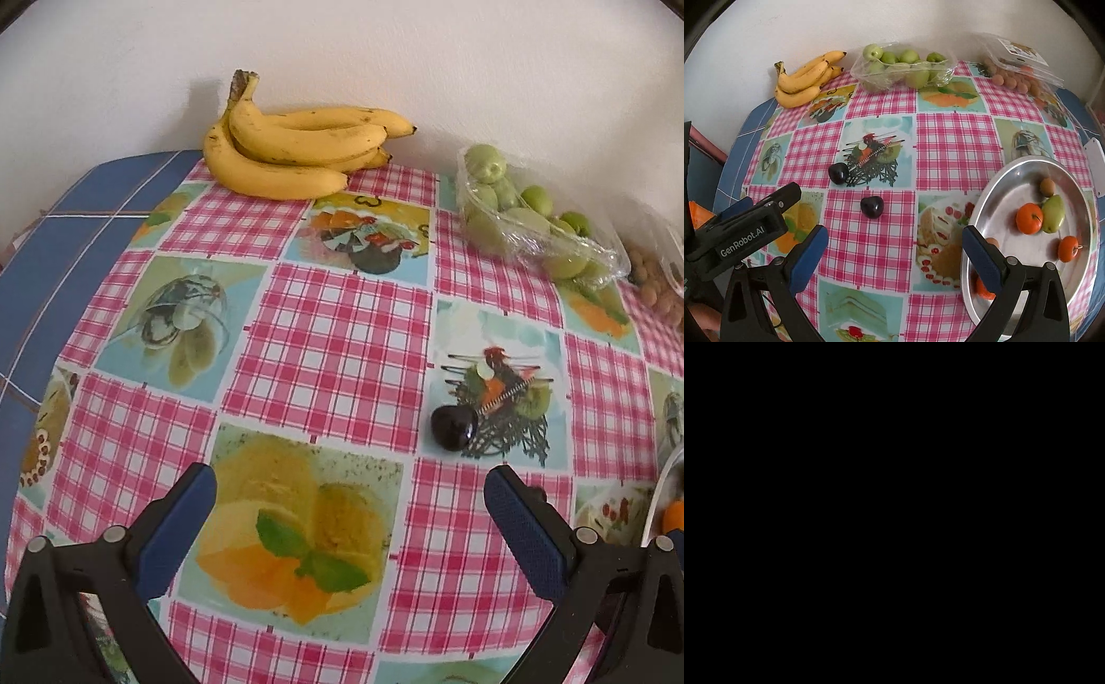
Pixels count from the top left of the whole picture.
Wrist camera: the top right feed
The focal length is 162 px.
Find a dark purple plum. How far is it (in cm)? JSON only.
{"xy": [871, 207], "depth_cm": 17.8}
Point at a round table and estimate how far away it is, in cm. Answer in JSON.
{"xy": [958, 147], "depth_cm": 20.5}
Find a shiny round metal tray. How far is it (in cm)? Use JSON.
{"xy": [1026, 168], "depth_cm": 15.2}
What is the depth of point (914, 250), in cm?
17.1
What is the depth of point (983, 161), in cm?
19.1
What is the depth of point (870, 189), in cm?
20.8
